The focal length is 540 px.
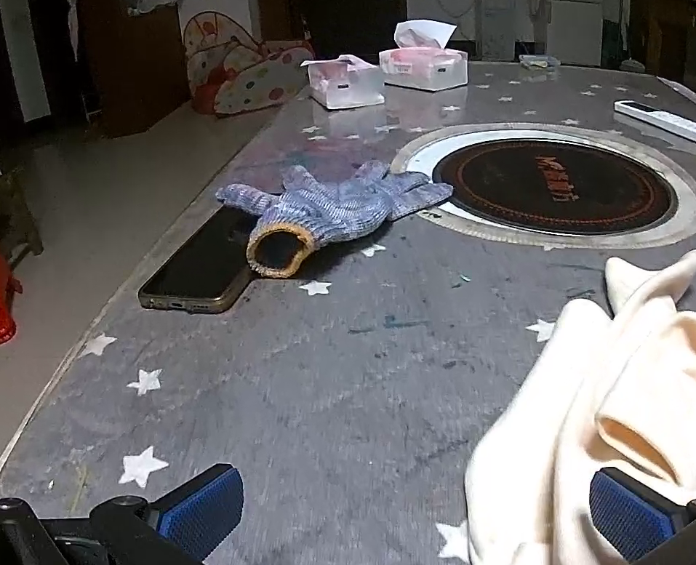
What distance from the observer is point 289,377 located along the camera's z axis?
0.29 metres

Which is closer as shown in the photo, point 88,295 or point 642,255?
point 642,255

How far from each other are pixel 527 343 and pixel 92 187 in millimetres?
2908

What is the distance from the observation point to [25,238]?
6.767ft

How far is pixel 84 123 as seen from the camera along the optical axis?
401.6 cm

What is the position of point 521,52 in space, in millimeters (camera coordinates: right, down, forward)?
(1482, -2106, 4376)

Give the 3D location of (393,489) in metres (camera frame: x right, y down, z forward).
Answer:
(0.018, 0.089, 0.222)

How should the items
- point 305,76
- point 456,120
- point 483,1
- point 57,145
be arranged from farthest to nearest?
1. point 483,1
2. point 57,145
3. point 305,76
4. point 456,120

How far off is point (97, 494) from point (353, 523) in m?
0.13

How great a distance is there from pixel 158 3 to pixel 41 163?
4.671 ft

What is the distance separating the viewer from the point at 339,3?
4425 mm

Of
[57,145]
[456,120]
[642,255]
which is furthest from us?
[57,145]

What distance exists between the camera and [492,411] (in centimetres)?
25.1

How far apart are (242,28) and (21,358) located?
3.18 meters

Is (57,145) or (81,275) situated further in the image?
(57,145)

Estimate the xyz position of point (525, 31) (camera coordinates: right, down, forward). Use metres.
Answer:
(1.499, -2.283, 4.273)

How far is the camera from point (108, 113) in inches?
135.98

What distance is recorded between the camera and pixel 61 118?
13.663 feet

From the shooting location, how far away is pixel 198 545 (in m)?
0.11

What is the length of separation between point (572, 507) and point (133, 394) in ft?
0.79

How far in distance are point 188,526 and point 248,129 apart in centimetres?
315.4

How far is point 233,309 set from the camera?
1.160 feet

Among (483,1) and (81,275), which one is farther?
(483,1)
